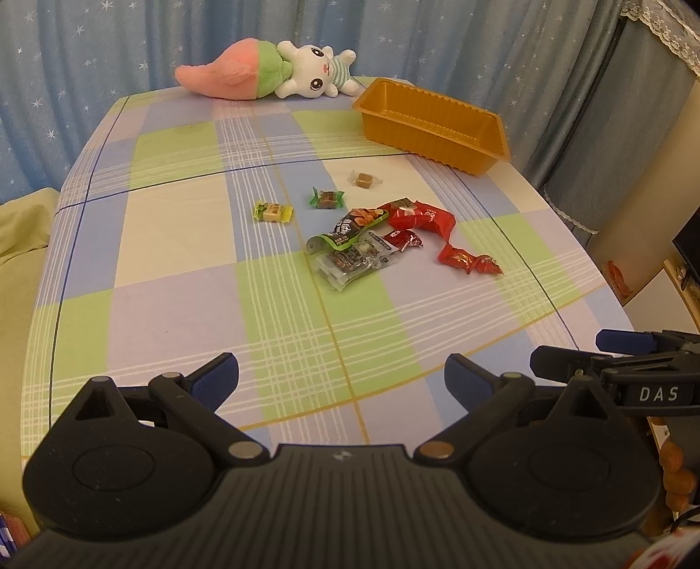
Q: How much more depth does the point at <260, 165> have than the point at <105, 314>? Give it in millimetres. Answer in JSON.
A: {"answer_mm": 179}
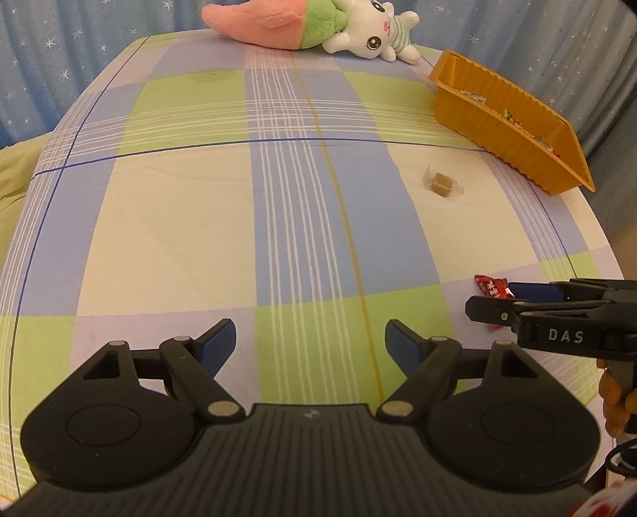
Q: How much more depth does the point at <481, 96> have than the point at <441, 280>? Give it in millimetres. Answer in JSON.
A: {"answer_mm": 177}
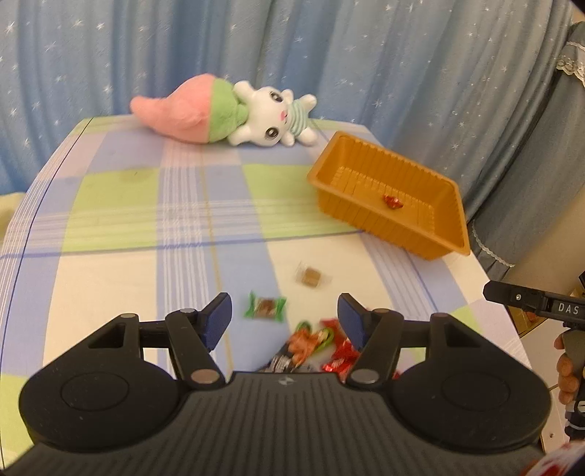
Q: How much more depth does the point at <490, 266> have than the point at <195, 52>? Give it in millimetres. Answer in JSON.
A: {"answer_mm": 551}
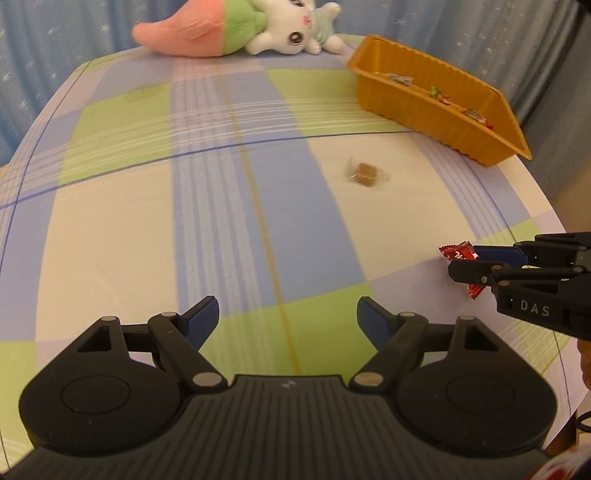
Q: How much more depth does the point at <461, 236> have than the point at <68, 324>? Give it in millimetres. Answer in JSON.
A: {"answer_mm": 84}
